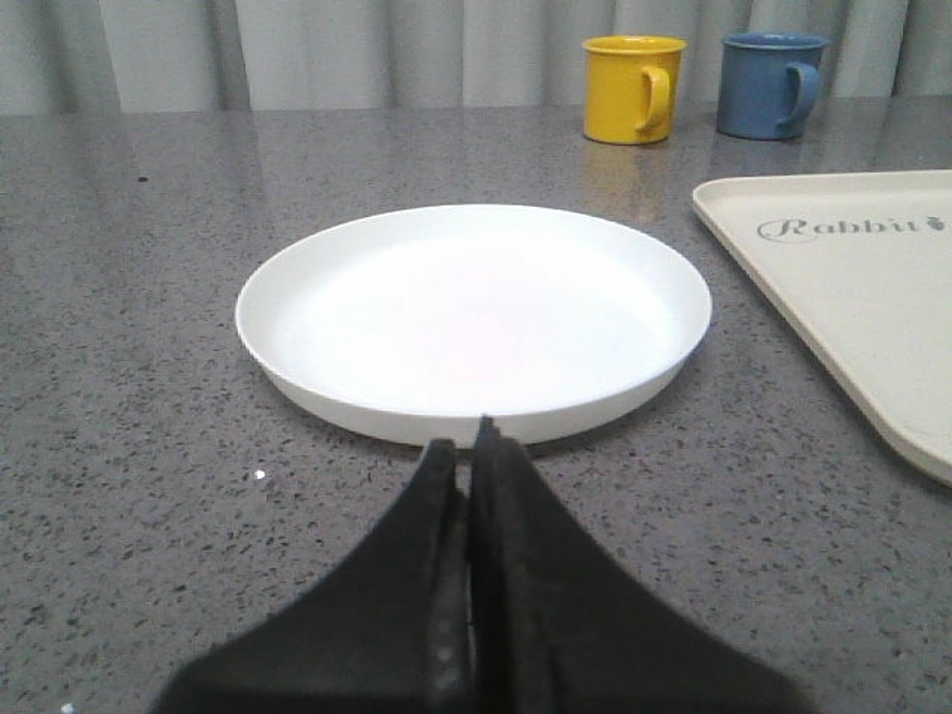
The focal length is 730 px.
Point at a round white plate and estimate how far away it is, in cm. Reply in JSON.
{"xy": [414, 323], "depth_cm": 30.7}
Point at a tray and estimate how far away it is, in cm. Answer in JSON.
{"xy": [848, 252], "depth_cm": 35.9}
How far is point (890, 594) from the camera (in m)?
0.18
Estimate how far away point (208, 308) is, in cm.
33.0
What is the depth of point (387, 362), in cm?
27.9
